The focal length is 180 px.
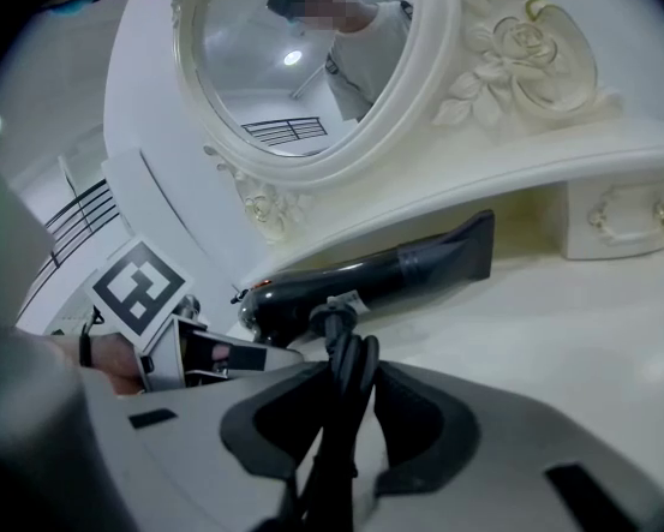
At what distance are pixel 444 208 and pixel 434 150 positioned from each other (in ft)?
0.405

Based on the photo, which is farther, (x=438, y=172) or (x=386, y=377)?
(x=438, y=172)

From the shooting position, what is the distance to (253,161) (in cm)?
32.0

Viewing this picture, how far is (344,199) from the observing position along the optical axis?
287 mm

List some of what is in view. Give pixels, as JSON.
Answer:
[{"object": "folded cord", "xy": [344, 369]}]

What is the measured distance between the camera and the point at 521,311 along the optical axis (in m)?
0.090

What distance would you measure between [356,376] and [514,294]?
0.139 m

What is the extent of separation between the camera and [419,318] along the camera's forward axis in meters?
0.152

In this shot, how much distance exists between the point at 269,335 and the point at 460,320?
18.4 centimetres

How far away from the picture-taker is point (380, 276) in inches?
5.31

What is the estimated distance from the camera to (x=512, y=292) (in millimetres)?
105

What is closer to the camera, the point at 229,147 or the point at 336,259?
the point at 336,259

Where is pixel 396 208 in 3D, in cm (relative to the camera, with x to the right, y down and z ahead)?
(5.3, -4.9, 14.2)

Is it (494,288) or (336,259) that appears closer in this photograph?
(494,288)

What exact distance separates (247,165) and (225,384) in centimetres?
39.0

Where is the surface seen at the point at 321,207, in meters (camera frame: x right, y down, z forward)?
(-0.021, -0.107, 0.322)

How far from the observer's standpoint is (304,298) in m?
0.153

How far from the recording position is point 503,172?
79 millimetres
